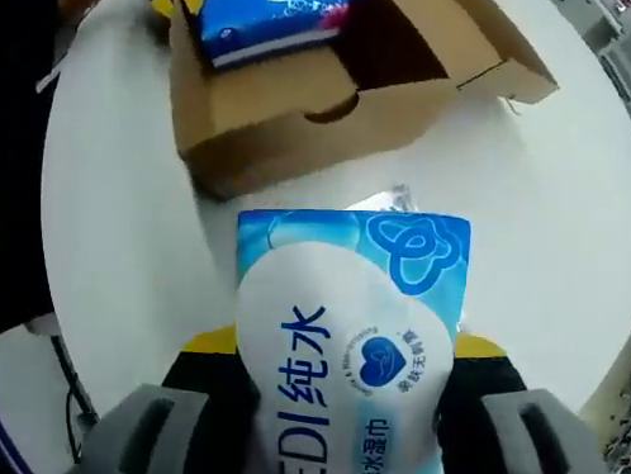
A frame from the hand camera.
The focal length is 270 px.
depth excess of the spot at pixel (492, 280) over the spot at pixel (456, 81) (mm): 79
the spot at pixel (260, 288) depth (mm): 88
the spot at pixel (411, 70) z-depth (mm): 145
3D distance between the spot at pixel (397, 108) and the spot at pixel (492, 280) (mm): 172
